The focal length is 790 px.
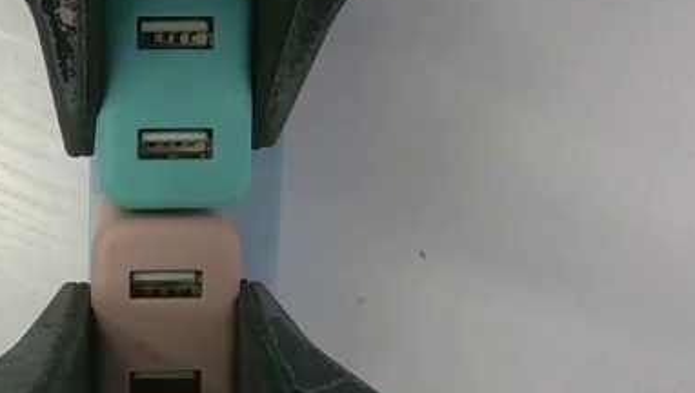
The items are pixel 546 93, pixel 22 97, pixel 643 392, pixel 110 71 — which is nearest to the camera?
pixel 110 71

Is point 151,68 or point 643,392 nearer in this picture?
point 151,68

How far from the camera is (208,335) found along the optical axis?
5.21 inches

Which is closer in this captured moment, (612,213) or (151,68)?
(151,68)

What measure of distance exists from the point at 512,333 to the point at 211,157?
5.15 inches

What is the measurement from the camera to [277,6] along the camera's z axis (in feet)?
0.373

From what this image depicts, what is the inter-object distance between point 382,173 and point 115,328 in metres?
0.101

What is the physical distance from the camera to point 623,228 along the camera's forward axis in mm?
233

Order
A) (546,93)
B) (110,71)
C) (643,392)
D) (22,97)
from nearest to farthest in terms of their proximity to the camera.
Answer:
(110,71) < (22,97) < (546,93) < (643,392)

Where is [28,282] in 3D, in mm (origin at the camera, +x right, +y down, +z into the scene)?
(-83, 23, 194)

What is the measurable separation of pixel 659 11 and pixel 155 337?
162 mm

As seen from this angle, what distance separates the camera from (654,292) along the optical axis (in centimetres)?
23.9

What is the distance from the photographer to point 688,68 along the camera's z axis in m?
0.229

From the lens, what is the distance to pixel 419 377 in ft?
0.743

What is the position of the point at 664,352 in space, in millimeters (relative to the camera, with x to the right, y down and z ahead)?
(86, 44, 244)

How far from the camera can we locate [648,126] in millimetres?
230

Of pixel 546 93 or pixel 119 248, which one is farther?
pixel 546 93

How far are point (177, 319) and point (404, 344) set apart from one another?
4.12 inches

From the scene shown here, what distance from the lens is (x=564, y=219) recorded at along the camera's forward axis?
0.228m

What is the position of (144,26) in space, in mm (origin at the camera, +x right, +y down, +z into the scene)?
(-32, -27, 121)

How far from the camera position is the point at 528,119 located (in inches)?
8.69

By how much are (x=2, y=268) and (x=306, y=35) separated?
120 mm
